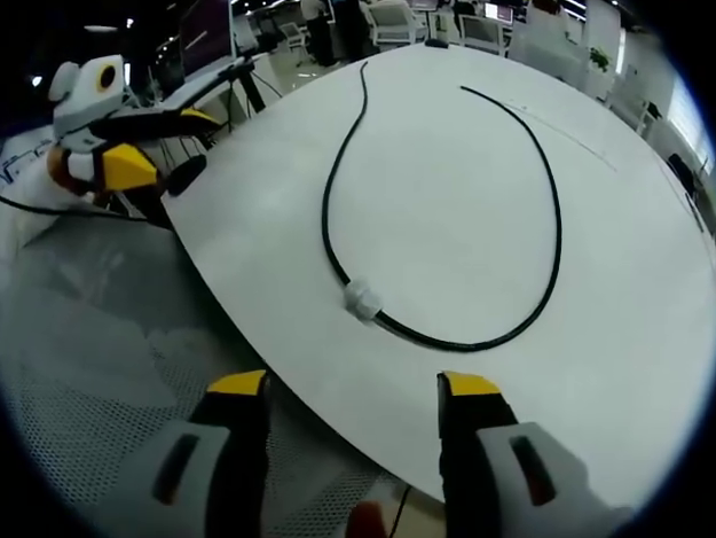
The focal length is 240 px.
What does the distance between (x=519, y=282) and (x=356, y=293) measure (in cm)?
14.7

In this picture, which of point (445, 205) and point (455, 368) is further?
point (445, 205)

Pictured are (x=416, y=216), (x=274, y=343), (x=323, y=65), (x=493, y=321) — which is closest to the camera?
(x=493, y=321)

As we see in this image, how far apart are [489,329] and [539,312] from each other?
5.2 cm

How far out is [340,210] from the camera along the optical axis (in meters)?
0.25

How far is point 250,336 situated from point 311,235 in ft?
0.39

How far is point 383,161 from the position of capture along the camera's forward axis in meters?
0.28

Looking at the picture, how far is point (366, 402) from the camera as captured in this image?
163 mm

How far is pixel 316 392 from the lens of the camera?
0.17 meters

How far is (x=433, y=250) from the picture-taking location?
21.3 cm

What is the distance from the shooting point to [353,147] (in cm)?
30.4

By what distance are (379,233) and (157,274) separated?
26.5cm

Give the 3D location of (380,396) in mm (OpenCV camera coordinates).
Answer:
(17, 96, 164)

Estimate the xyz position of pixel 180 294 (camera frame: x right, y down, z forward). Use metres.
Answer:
(-0.206, 0.029, 0.225)

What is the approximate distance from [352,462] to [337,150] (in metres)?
0.35

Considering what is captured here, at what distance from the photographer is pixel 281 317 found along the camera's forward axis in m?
0.21

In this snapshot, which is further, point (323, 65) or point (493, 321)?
point (323, 65)

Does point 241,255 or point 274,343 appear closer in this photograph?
point 274,343

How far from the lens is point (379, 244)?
225 millimetres

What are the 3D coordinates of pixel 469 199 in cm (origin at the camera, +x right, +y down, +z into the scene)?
(12.0, -7.5, 23.3)

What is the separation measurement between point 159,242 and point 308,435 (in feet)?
1.04

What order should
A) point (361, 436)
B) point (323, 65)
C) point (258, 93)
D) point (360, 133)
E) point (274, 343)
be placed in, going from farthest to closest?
point (323, 65)
point (258, 93)
point (360, 133)
point (274, 343)
point (361, 436)

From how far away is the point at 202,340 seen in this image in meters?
0.20
